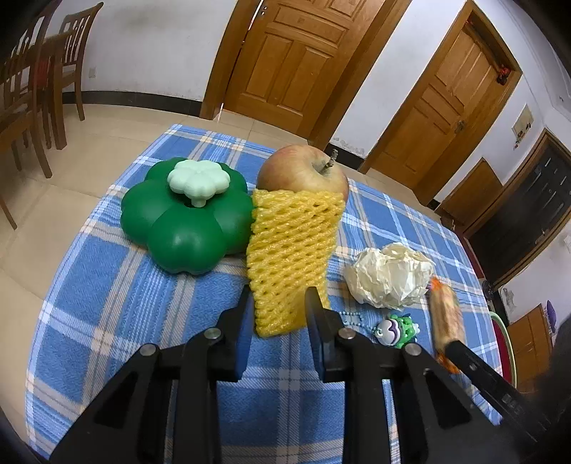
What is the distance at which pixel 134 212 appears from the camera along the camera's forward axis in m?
0.105

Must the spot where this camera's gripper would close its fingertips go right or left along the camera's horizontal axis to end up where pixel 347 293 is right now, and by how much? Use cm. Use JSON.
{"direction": "right", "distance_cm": 4.8}

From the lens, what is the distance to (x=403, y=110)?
1.298 metres

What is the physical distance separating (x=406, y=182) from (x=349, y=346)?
8.037 ft

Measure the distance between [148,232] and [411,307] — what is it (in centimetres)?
21.9

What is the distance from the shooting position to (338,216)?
0.126 meters

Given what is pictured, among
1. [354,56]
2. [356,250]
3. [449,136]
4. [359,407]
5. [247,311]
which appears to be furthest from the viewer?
[449,136]

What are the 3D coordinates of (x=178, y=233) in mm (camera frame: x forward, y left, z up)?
(107, 55, 1)

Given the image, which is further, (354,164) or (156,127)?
(354,164)

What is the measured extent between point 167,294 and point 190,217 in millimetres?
45

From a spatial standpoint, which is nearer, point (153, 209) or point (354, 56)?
point (153, 209)

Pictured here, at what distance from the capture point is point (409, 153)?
1.783 m

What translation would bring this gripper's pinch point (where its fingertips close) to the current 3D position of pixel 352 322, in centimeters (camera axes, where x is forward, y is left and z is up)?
(1.3, -5.0, -2.7)

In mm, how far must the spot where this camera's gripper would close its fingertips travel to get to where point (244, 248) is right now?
37

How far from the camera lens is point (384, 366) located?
6.1 centimetres

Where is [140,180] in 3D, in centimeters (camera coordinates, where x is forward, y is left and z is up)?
(14.9, 11.8, 4.6)

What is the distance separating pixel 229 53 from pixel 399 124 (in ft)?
4.466

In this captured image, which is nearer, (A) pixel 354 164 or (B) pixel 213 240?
(B) pixel 213 240

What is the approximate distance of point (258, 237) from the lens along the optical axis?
113 millimetres

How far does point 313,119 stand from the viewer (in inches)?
63.21

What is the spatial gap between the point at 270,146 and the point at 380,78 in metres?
0.949

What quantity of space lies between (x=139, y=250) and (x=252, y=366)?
96 mm

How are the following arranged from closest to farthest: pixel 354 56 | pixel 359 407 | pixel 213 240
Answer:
pixel 359 407
pixel 213 240
pixel 354 56

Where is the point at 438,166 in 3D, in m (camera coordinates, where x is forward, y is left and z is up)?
(1.781, -1.615, 0.727)

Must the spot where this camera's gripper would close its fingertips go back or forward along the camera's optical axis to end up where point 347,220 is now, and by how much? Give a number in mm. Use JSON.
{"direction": "forward", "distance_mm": 88}

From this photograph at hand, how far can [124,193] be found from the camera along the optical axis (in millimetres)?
135

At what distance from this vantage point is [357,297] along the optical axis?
13.9cm
